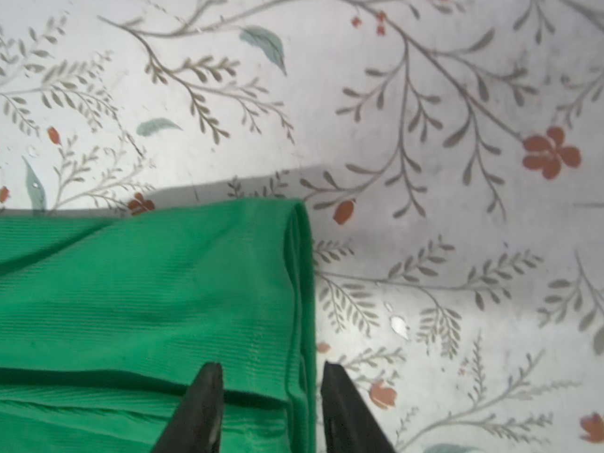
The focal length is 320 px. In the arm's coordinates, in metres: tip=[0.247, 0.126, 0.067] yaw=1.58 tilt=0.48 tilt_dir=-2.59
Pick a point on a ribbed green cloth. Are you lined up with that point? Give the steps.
Ribbed green cloth: pixel (20, 337)
Spot straight below the gripper: (290, 332)
Offset right in the image ≈ -0.141 m
Offset up in the image ≈ -0.020 m
Image right, in the arm's axes = (cos(yaw), sin(yaw)) = (cos(1.58), sin(1.58)) = (-0.009, 1.000)
Image up, in the arm's axes = (-sin(yaw), cos(yaw)) = (-1.000, -0.009)
Move = offset right × image right + offset up × image up = -0.141 × (-0.009, 1.000) + (-0.020) × (-1.000, -0.009) = (0.021, -0.141) m
Goal = tip + move = (0.247, 0.126) + (0.021, -0.141) = (0.268, -0.015) m
Length of the move = √(0.021² + (-0.141)²) = 0.143 m
Lined up (within 0.02 m)? 0.143 ≥ 0.02, so no
